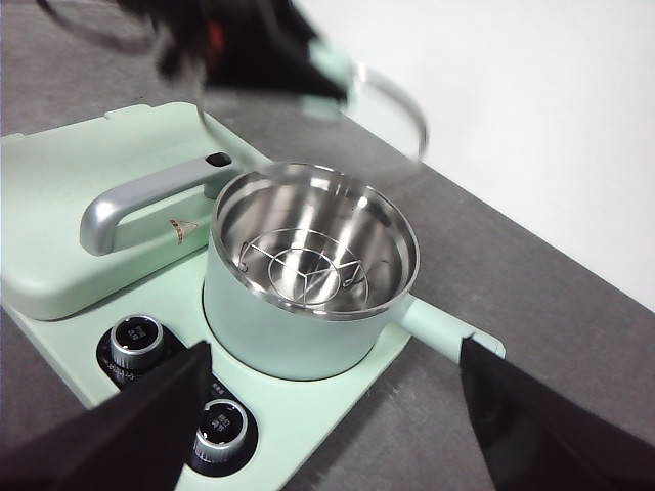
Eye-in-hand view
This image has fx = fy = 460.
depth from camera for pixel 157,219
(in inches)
14.3 inches
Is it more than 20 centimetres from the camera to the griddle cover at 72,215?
yes
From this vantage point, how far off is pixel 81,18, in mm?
753 millimetres
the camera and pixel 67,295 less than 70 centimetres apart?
yes
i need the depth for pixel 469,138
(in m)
0.687 metres
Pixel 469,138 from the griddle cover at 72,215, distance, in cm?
53.8 centimetres
